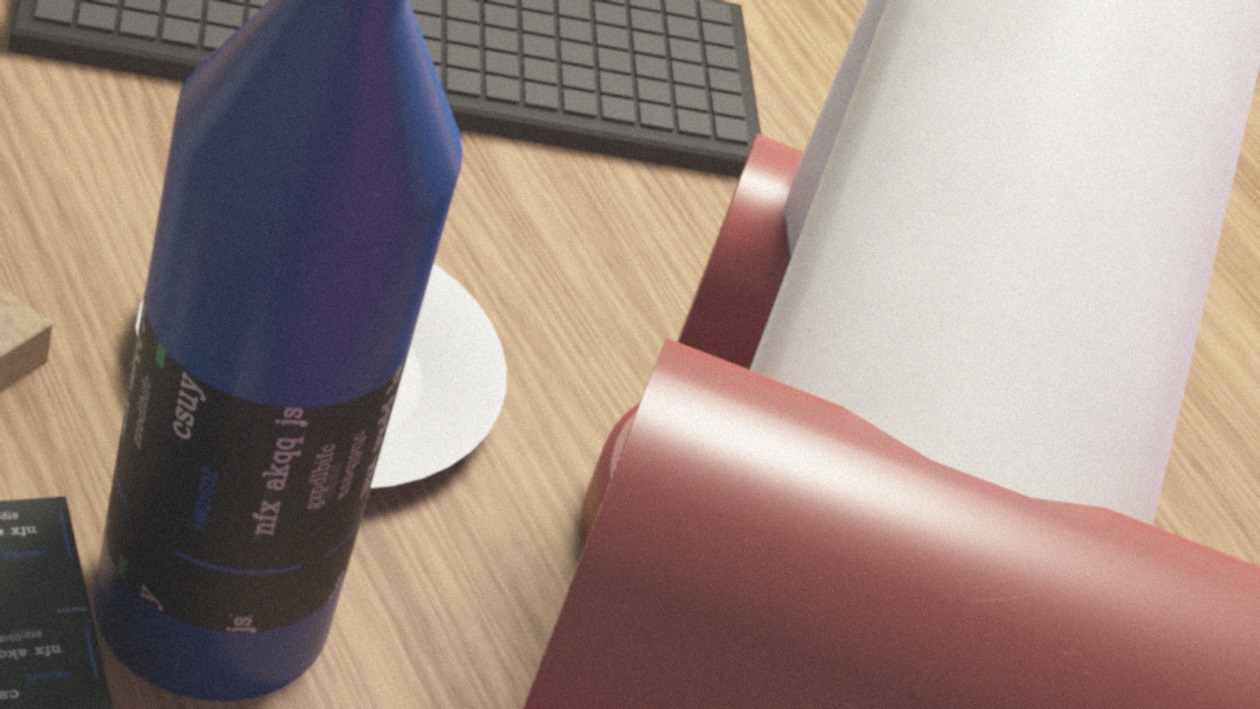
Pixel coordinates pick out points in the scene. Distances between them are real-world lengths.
need distance the spot at pixel column 758, row 627 to the spot at pixel column 13, row 525
Roughly is fine. Write numbers in words.
=> Forty-nine centimetres
What depth would a depth sensor at the camera report for the spot at pixel column 557, row 50? Roughly is fine. Write numbers in words.
=> One hundred fourteen centimetres
i need the depth for the spot at pixel column 934, row 551
Roughly is fine. Write numbers in words.
=> Thirty-seven centimetres
Out of the spot at pixel column 70, row 22 and the spot at pixel column 94, row 491, which one is the farther away?
=> The spot at pixel column 70, row 22
What's the straight distance from the spot at pixel column 92, row 383 over to the spot at pixel column 94, row 491? Roughly is fine. Write numbers in words.
=> Six centimetres
Distance of the spot at pixel column 557, row 50 relative to the spot at pixel column 934, row 551? Roughly is fine. Write numbers in words.
=> Eighty centimetres
